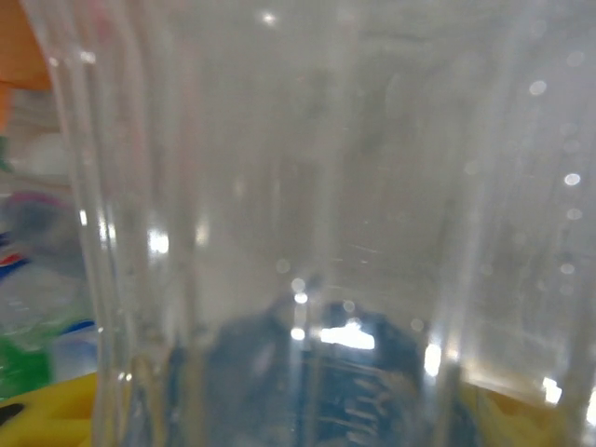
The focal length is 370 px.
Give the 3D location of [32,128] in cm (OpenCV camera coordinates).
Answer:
(-17.5, -6.4, 23.9)

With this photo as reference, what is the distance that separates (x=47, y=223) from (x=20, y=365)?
0.332ft

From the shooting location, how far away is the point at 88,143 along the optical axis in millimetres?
232

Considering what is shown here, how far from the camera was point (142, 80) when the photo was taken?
0.210 metres

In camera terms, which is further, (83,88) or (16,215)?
(16,215)

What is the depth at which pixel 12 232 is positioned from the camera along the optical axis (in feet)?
0.812

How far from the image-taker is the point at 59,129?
0.239m

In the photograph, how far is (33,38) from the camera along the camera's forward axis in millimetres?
205

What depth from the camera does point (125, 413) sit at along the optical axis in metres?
0.063

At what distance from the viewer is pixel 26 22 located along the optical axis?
0.201 meters

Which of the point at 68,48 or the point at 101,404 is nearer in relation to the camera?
the point at 101,404

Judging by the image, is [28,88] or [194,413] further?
[28,88]

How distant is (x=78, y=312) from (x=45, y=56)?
0.508 feet

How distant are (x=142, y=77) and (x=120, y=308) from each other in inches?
5.35

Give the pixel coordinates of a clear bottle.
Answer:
[298,186]

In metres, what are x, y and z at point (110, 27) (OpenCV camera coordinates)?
(-0.106, -0.113, 0.206)

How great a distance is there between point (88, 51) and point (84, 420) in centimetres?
22.4

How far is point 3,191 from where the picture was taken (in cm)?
25.7
